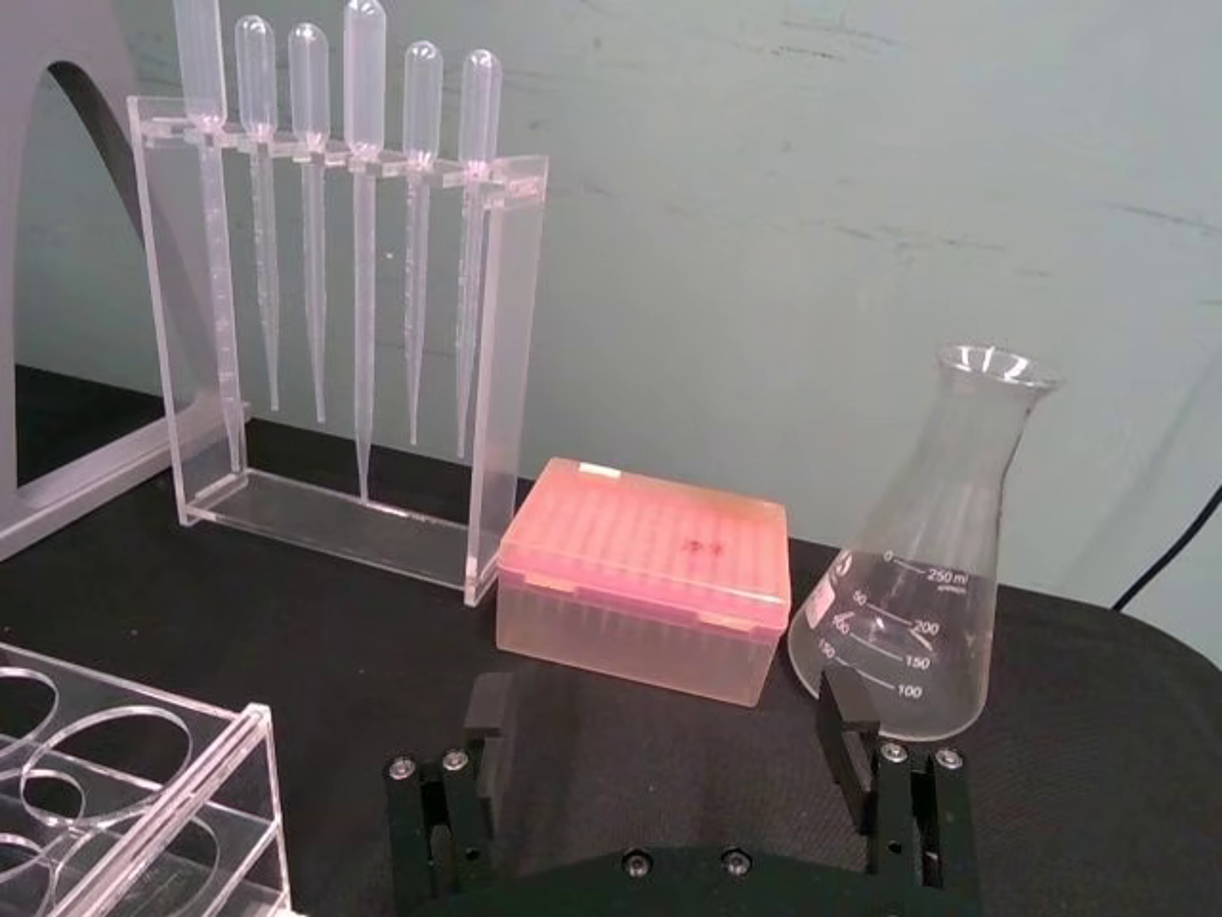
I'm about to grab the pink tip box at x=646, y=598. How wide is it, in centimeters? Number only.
11.7
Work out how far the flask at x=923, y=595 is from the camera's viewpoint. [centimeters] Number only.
29.3
